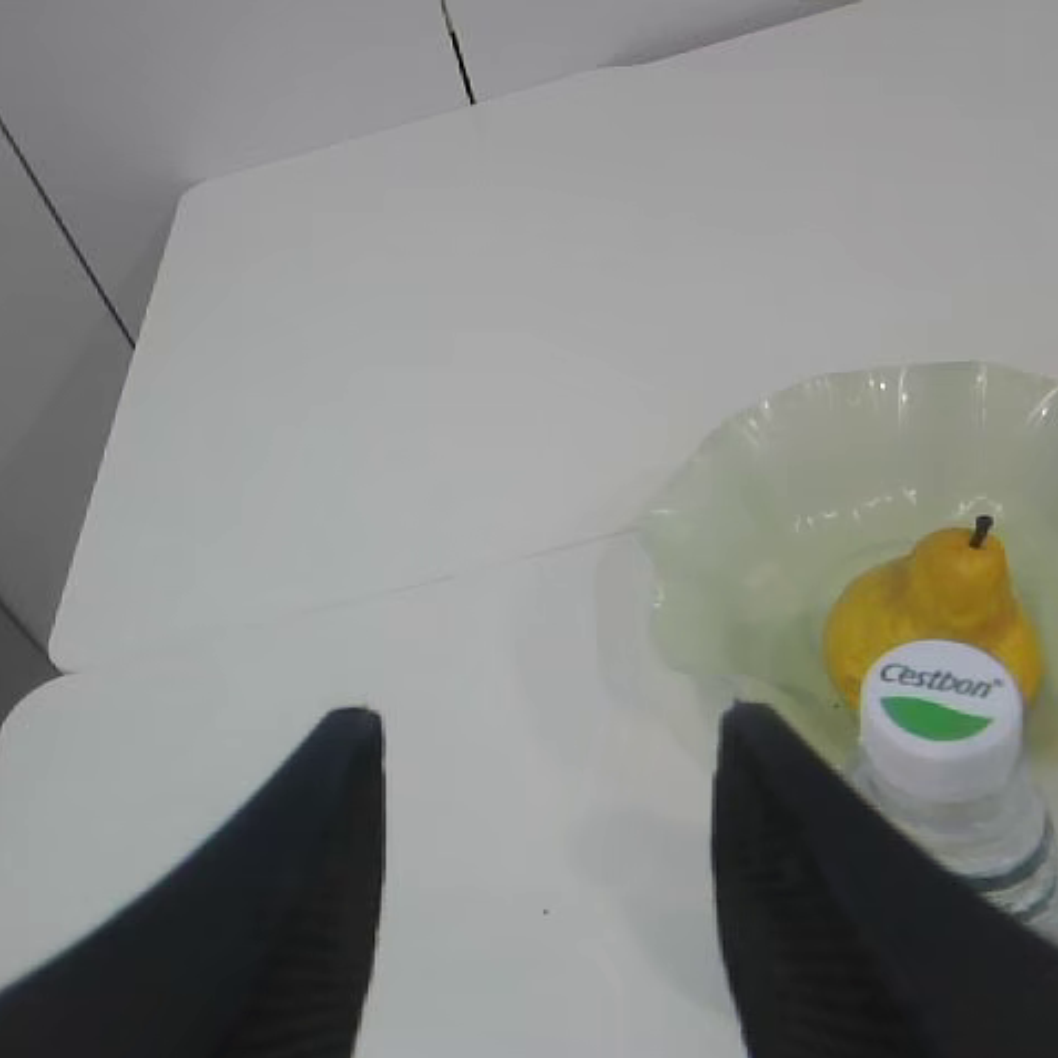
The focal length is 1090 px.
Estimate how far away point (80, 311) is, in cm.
109.2
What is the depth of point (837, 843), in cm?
8.8
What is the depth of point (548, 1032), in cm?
37.4
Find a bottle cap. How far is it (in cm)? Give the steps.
Location: (941, 708)
Edges: (941, 642), (941, 801)
Apparent size = 801 - 642 = 159 px
True size ≈ 3.3 cm
Distance = focal length * true size / apparent size = 1090 * 3.3 / 159 = 22.6 cm
